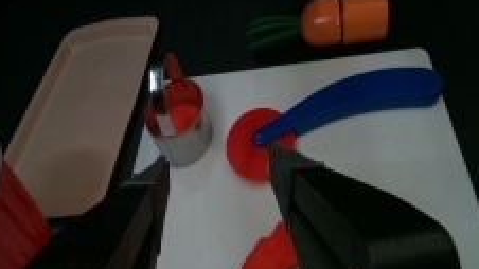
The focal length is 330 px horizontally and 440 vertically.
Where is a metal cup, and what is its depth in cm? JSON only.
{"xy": [179, 123], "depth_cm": 28.4}
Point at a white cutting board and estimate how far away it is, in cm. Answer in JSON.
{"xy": [215, 221], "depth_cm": 27.0}
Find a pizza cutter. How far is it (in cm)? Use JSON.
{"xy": [249, 138], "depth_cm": 29.7}
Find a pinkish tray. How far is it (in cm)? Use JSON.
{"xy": [66, 147], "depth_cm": 36.2}
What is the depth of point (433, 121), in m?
0.26
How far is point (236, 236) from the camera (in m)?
0.26
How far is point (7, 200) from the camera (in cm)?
21.7
